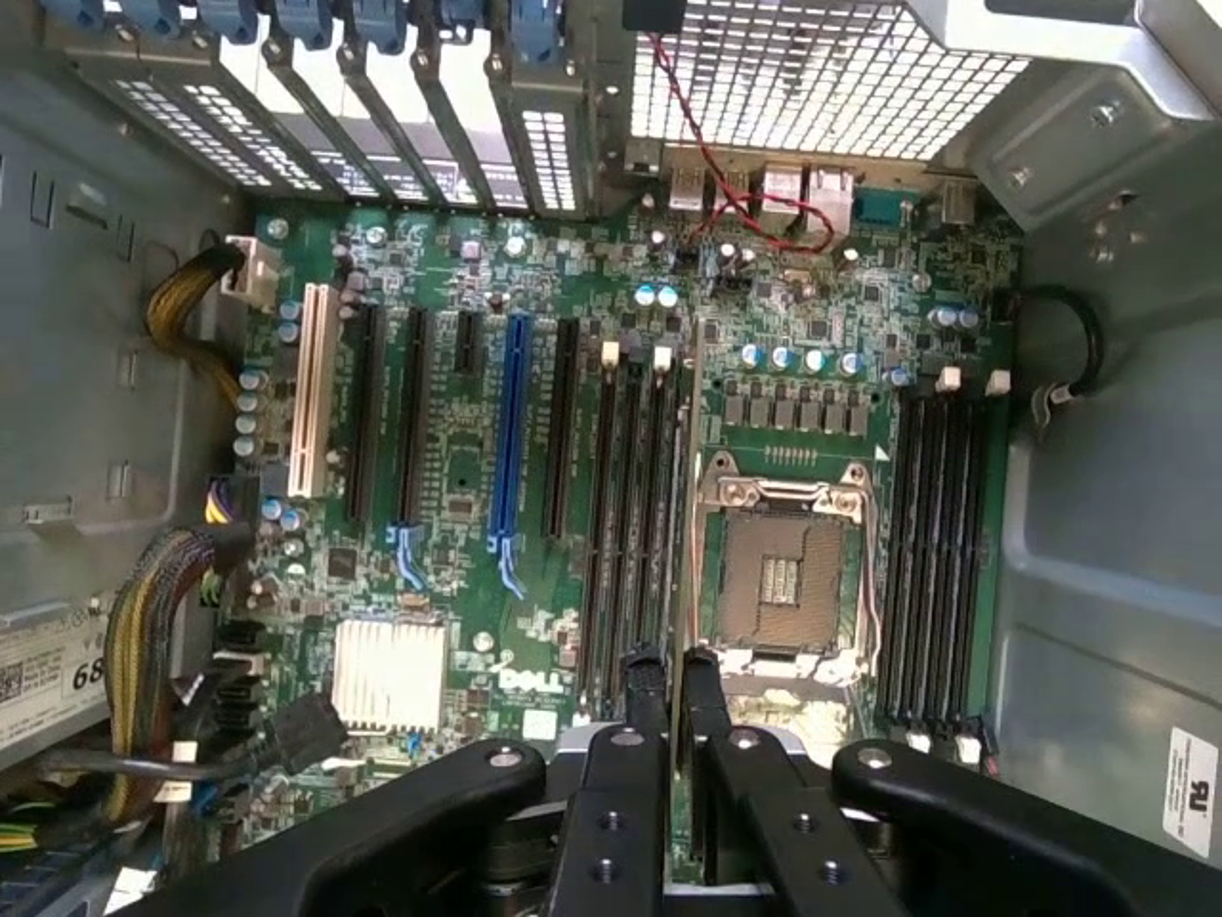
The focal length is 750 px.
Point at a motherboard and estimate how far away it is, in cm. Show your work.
Location: (537, 447)
Opposite edges: (259, 522), (999, 503)
Size in pixels = √((999 − 259)² + (522 − 503)²) = 740 px
Physical size ≈ 30.8 cm
Distance from the camera = focal length × physical size / size in pixels = 750 × 30.8 / 740 = 31.2 cm
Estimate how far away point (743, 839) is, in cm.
8.9
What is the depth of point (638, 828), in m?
0.085
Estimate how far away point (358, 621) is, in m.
0.307
